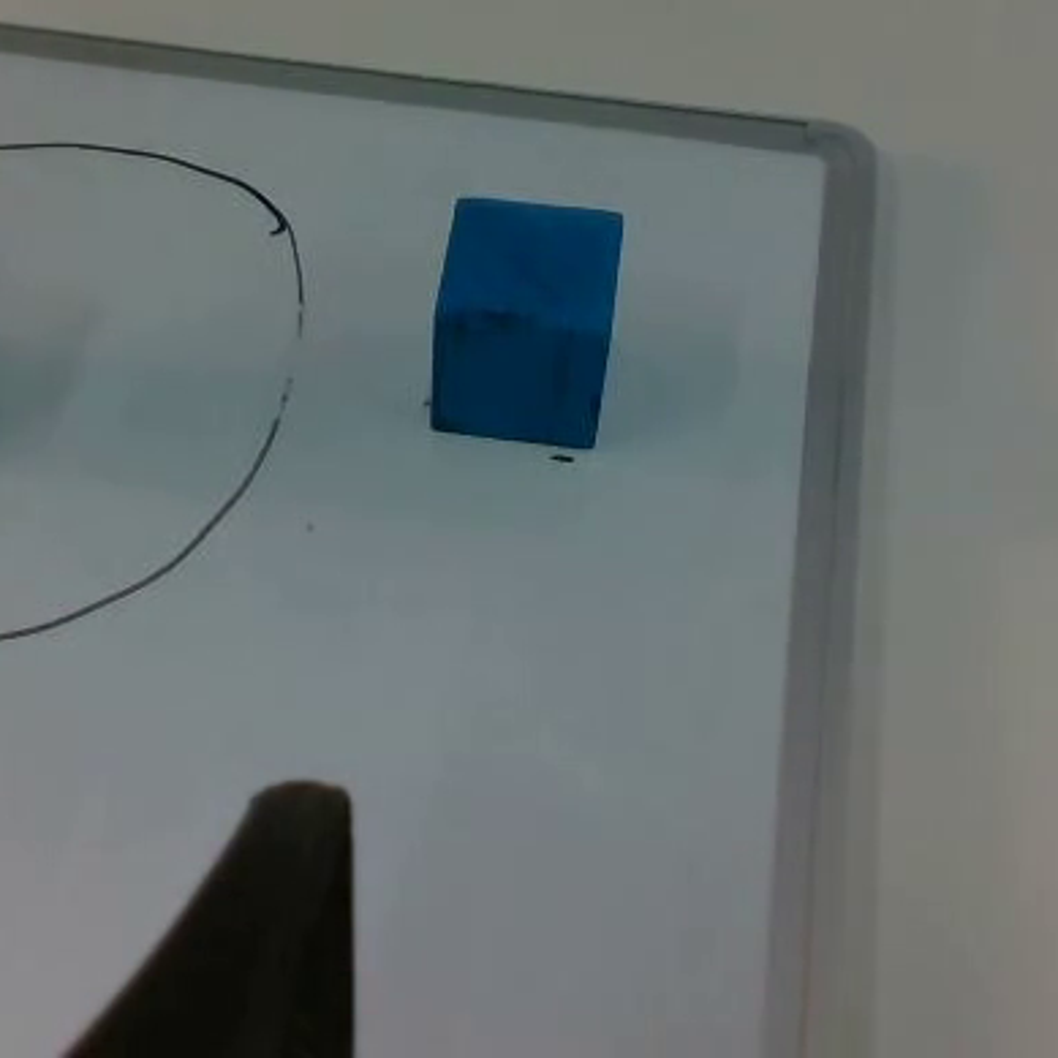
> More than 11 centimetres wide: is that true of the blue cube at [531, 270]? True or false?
False.
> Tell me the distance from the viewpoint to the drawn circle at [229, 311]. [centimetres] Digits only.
52.1
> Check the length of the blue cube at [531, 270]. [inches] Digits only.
2.6
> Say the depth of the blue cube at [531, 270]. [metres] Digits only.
0.458
